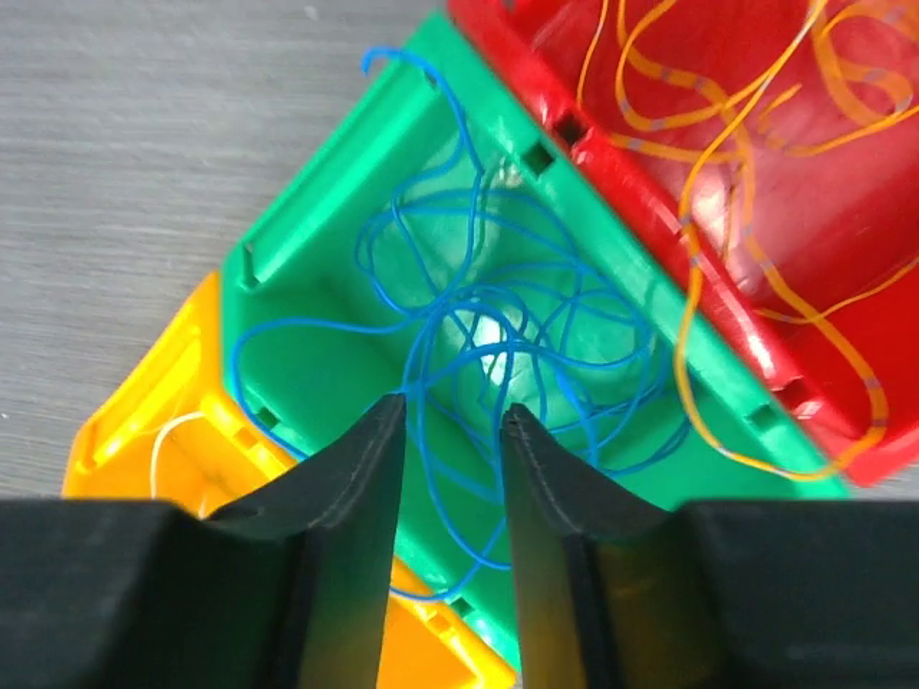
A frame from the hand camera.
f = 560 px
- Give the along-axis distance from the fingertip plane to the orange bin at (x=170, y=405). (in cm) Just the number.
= 4.4
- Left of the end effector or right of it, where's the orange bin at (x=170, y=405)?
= left
